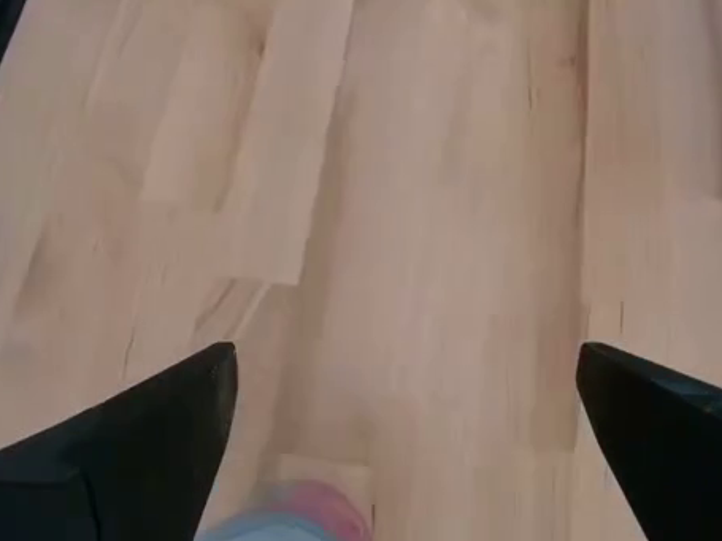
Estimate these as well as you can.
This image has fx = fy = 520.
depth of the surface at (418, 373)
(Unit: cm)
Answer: 24.0
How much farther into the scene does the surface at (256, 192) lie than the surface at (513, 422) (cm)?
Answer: 3.6
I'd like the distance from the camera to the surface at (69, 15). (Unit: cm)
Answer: 30.4
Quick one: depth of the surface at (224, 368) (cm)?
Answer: 9.5
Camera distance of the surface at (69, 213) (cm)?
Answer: 26.8
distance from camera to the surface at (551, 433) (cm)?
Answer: 23.1
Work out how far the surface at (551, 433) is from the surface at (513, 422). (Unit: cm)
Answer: 1.8
